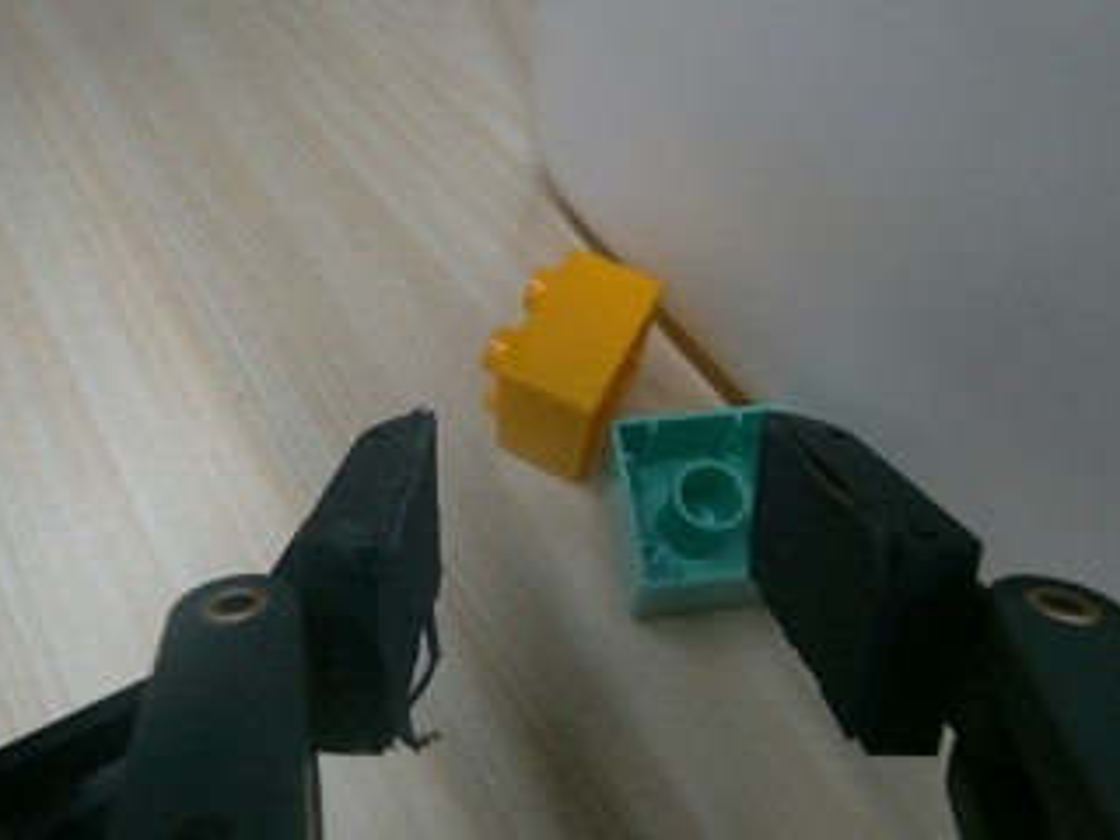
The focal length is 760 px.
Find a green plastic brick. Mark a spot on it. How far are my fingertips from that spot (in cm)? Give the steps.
Where the fingertips would meet: pixel (590, 463), depth ~ 11.2 cm
Green plastic brick: pixel (684, 456), depth ~ 14.5 cm
Forward = object depth - fingertip depth = 14.5 - 11.2 = 3.3 cm
Right of the fingertips ~ 2.0 cm
Down from the fingertips ~ 0.1 cm
Straight-line distance = sqrt(forward**2 + right**2 + down**2) = sqrt(3.3**2 + 2.0**2 + 0.1**2) = 3.9 cm
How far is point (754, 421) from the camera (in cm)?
14.0
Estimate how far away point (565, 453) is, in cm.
14.5
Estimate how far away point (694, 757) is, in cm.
13.3
